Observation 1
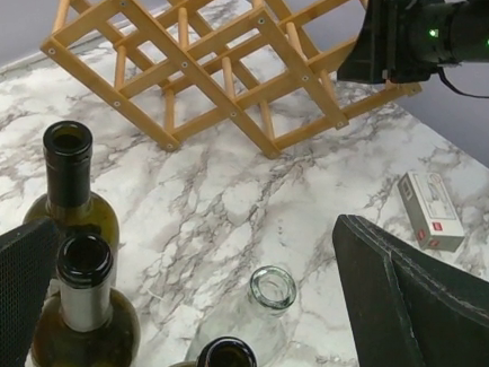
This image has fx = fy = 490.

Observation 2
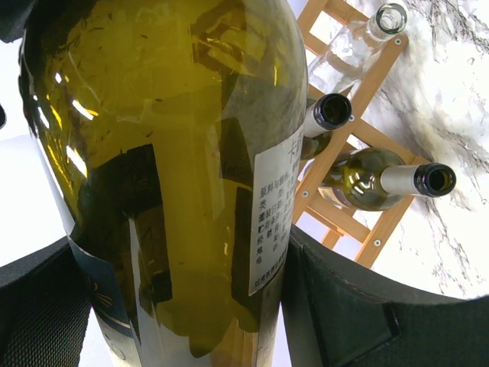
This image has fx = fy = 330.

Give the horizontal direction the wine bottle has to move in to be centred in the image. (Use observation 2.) left
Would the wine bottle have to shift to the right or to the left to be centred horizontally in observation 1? right
